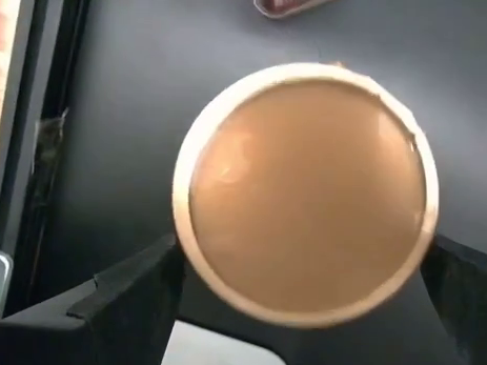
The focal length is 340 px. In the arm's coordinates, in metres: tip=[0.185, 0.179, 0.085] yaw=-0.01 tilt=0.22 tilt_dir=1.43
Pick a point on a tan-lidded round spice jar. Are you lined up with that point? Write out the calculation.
Tan-lidded round spice jar: at (306, 195)
Spot straight below the gripper: (302, 251)
Offset right in the image ≈ -0.001 m
Offset up in the image ≈ 0.021 m
Image right, in the arm's axes = (cos(yaw), sin(yaw)) = (cos(-0.01), sin(-0.01)) = (1.000, -0.010)
Image up, in the arm's axes = (-sin(yaw), cos(yaw)) = (0.010, 1.000)
Move = offset right × image right + offset up × image up = -0.001 × (1.000, -0.010) + 0.021 × (0.010, 1.000) = (-0.001, 0.021) m
Target = tip + move = (0.185, 0.179) + (-0.001, 0.021) = (0.184, 0.200) m
Length of the move = √((-0.001)² + 0.021²) = 0.021 m
Lined up (within 0.02 m)? 0.021 ≥ 0.02, so no
